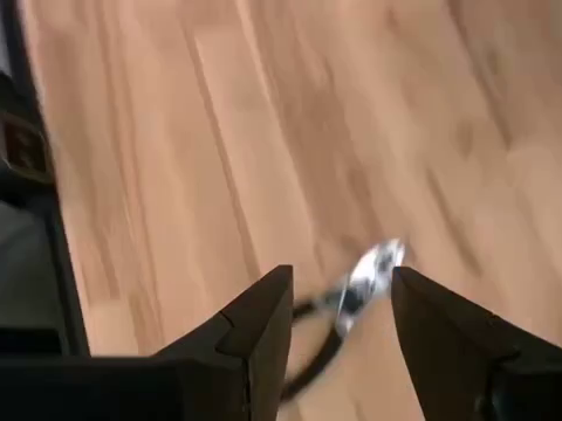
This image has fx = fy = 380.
- line length the pliers at pixel (348, 305) to the surface at (72, 209) (meters): 0.232
- camera-to-pliers at pixel (348, 305) distance (meters): 0.283
- viewer distance to the surface at (192, 262) (meters): 0.300
